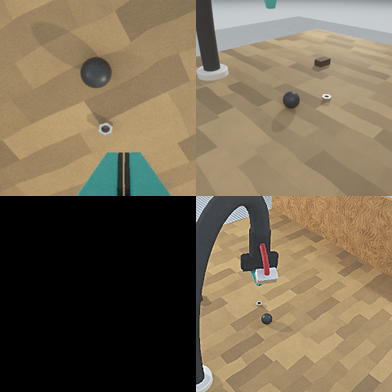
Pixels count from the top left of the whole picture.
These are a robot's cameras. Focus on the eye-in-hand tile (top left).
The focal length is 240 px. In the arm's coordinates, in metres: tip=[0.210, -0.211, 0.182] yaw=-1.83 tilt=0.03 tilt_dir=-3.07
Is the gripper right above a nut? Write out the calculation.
Nut: at (104, 130)
Going straight down, the gripper lands at: (122, 44)
Offset right in the picture ≈ -0.027 m
Offset up in the picture ≈ -0.130 m
Picture right, in the arm's axes = (cos(yaw), sin(yaw)) = (cos(-1.83), sin(-1.83)) = (-0.256, -0.967)
Picture up, in the arm's axes = (-sin(yaw), cos(yaw)) = (0.967, -0.256)
Move = offset right * picture right + offset up * picture up = -0.027 * (-0.256, -0.967) + (-0.130) * (0.967, -0.256) = (-0.119, 0.059) m
Goal = tip + move = (0.210, -0.211) + (-0.119, 0.059) = (0.091, -0.152) m
Distance to move = sqrt((-0.119)^2 + 0.059^2) = 0.133 m
Lined up (within 0.02 m)? 0.133 >= 0.02, so no
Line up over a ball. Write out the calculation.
Ball: at (96, 72)
Going straight down, the gripper lands at: (122, 44)
Offset right in the picture ≈ -0.031 m
Offset up in the picture ≈ -0.024 m
Picture right, in the arm's axes = (cos(yaw), sin(yaw)) = (cos(-1.83), sin(-1.83)) = (-0.256, -0.967)
Picture up, in the arm's axes = (-sin(yaw), cos(yaw)) = (0.967, -0.256)
Move = offset right * picture right + offset up * picture up = -0.031 * (-0.256, -0.967) + (-0.024) * (0.967, -0.256) = (-0.015, 0.036) m
Goal = tip + move = (0.210, -0.211) + (-0.015, 0.036) = (0.195, -0.175) m
Distance to move = sqrt((-0.015)^2 + 0.036^2) = 0.039 m
Lined up already (within 0.02 m)? 0.039 >= 0.02, so no
